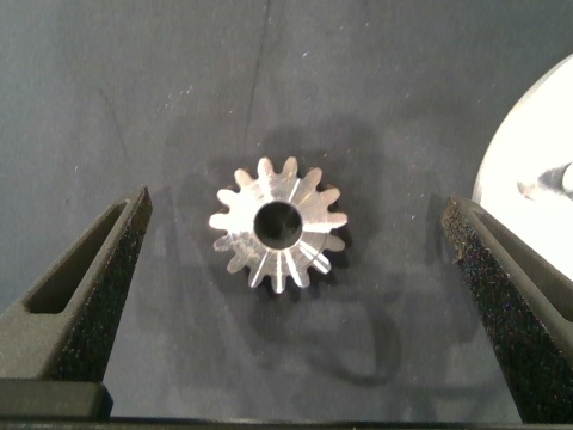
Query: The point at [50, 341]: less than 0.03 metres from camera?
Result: No.
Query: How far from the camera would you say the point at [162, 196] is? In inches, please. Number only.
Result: 5.6
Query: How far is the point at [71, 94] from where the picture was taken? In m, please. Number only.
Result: 0.138
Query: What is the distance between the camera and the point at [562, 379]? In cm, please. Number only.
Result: 7.4
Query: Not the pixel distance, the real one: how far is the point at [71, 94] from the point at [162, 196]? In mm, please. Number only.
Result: 50
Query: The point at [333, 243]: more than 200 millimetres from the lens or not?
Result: No.
